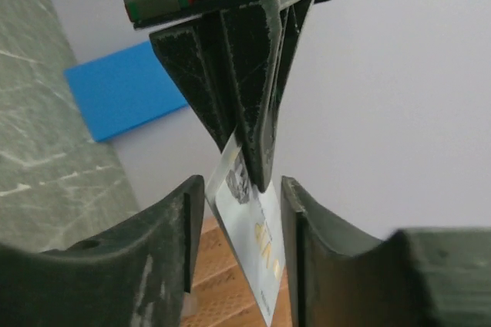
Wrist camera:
Operator: Depth estimate for the thin credit card, please. Report lengths in cm.
Robot: Approx. 14.8 cm.
